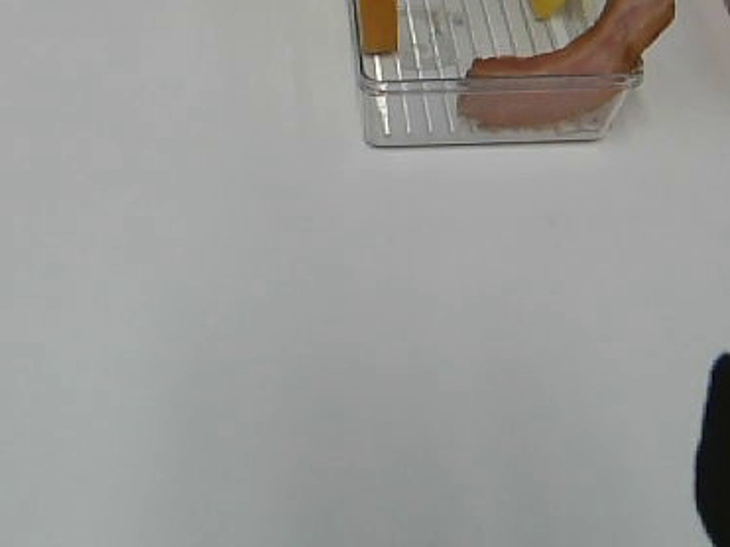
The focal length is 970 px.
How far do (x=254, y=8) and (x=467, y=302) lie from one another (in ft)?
0.72

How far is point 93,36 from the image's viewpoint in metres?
0.51

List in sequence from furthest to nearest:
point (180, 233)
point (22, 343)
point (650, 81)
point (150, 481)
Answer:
point (650, 81), point (180, 233), point (22, 343), point (150, 481)

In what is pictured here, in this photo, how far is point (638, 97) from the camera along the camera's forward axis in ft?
1.68

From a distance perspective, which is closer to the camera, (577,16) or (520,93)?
(520,93)

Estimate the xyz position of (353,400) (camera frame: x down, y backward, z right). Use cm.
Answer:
(5.1, -40.1, -0.5)

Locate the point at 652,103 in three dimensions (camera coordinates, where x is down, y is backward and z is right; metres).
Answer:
(-0.089, -0.510, 0.149)

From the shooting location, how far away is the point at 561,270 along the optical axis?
44.5cm

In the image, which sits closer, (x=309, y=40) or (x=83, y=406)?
(x=83, y=406)

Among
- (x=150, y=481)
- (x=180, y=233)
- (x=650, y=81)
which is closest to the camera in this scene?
(x=150, y=481)

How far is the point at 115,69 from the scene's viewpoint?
0.50m

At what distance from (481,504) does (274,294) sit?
122 millimetres

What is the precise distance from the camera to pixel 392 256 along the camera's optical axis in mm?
443

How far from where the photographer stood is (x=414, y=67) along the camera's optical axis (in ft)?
1.69

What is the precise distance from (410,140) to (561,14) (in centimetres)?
13.4

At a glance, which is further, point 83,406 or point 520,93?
point 520,93

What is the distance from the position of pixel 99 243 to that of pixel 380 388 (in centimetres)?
14.4

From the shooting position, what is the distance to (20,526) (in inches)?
14.32

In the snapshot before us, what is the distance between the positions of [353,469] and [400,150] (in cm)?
16.8

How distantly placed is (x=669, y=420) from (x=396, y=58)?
231 millimetres

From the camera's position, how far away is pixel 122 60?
0.51 meters

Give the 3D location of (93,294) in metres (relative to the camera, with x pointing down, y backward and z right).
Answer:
(0.009, -0.422, -0.119)

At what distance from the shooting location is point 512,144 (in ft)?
1.60
